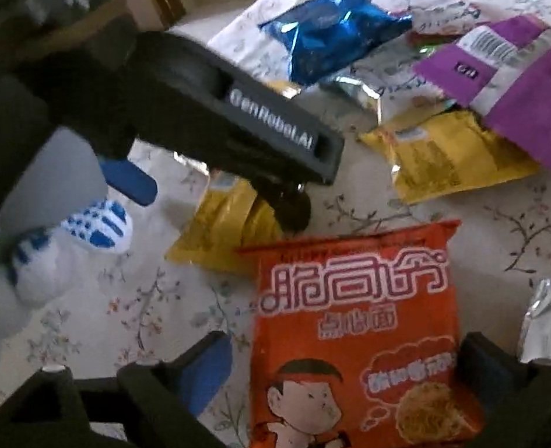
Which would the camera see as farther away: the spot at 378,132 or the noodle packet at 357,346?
The spot at 378,132.
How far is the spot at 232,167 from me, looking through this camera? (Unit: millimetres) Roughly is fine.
Around 156 mm.
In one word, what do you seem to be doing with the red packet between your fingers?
Grasping
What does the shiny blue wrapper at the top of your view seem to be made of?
Foil or shiny plastic
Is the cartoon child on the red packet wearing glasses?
No
